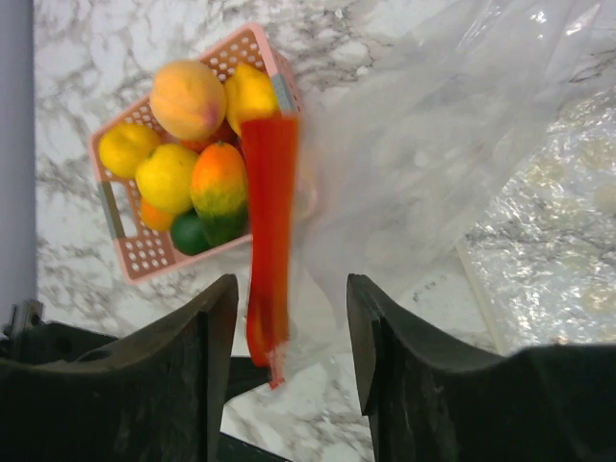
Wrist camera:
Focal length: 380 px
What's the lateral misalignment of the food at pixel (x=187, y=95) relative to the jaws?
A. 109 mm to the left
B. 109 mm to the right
A.
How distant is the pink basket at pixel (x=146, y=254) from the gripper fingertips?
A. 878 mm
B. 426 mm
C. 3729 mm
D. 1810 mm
B.
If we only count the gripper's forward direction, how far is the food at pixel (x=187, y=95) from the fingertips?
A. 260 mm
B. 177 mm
A.
